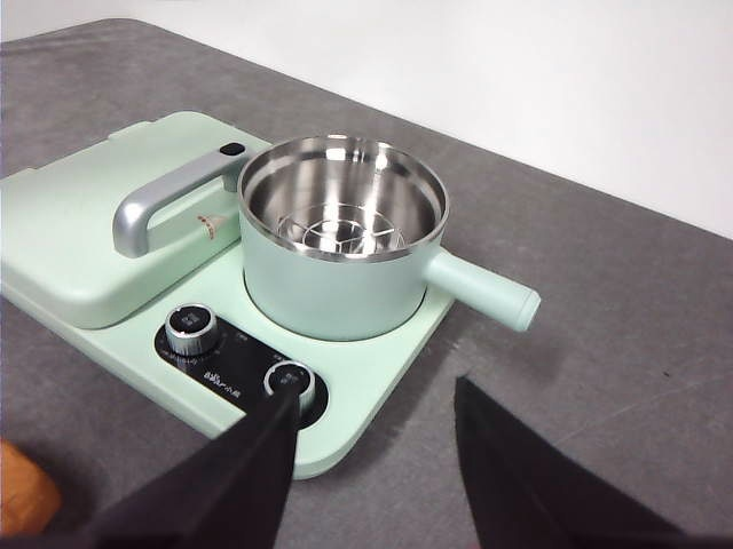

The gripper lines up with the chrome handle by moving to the left.
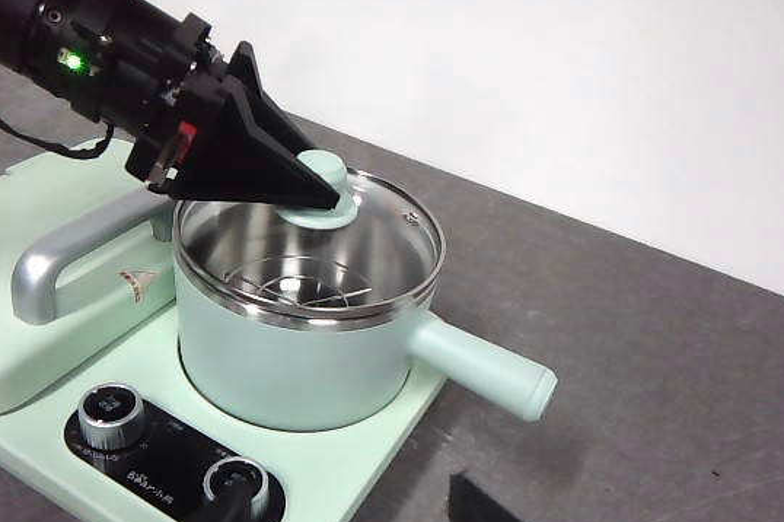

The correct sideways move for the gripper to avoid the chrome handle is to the right.
